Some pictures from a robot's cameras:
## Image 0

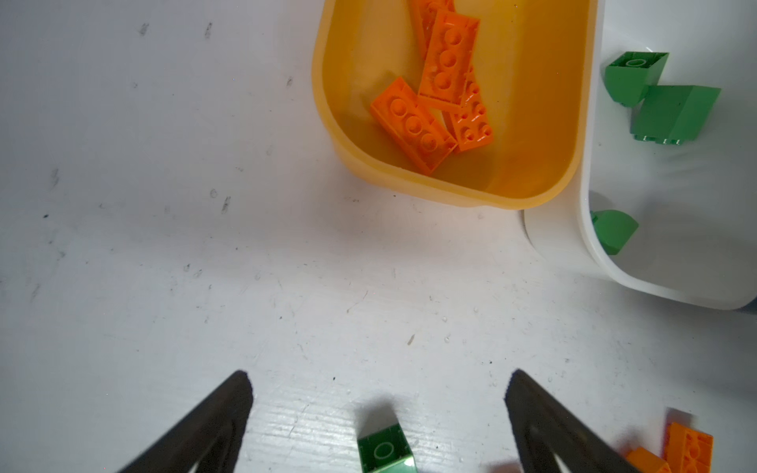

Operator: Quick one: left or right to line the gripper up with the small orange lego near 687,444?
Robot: right
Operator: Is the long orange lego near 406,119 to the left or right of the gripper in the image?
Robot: right
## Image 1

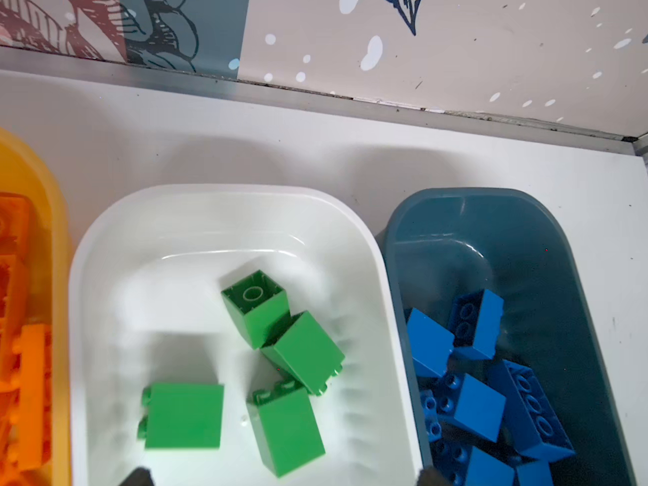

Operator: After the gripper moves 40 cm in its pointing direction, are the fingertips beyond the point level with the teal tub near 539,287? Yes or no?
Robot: yes
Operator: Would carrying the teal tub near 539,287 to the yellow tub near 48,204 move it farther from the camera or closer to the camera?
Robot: closer
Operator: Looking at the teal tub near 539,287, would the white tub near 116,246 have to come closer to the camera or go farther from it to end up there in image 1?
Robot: farther
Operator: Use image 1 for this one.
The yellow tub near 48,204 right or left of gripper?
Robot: left
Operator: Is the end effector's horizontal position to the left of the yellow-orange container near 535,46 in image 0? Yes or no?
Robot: yes
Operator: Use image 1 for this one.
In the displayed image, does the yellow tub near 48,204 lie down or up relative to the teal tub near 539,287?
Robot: up
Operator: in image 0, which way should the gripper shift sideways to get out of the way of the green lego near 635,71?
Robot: left
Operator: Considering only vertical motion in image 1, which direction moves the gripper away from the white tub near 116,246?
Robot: down
